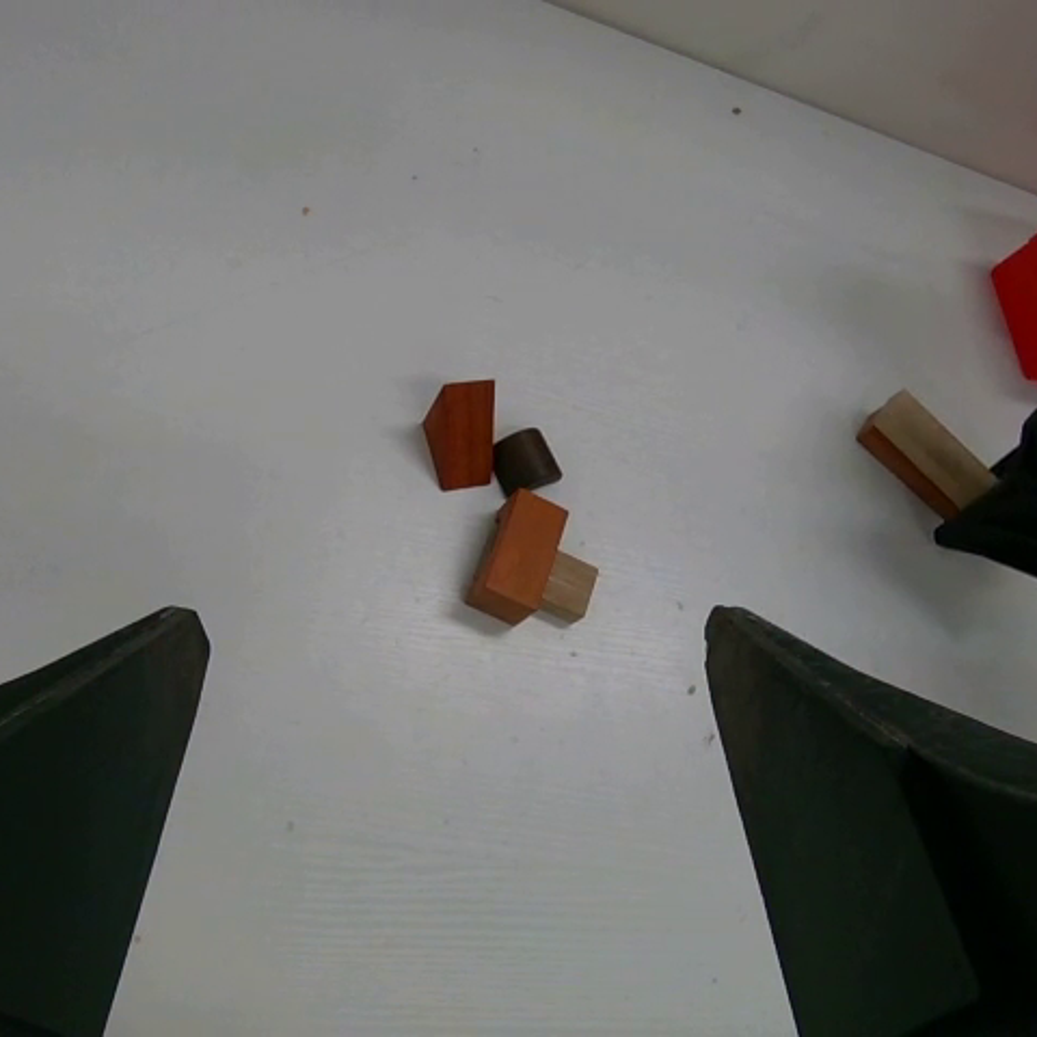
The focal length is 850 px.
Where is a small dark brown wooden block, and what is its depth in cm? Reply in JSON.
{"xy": [461, 415], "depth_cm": 42.6}
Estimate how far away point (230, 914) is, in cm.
34.3
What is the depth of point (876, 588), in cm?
51.4
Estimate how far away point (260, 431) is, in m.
0.419
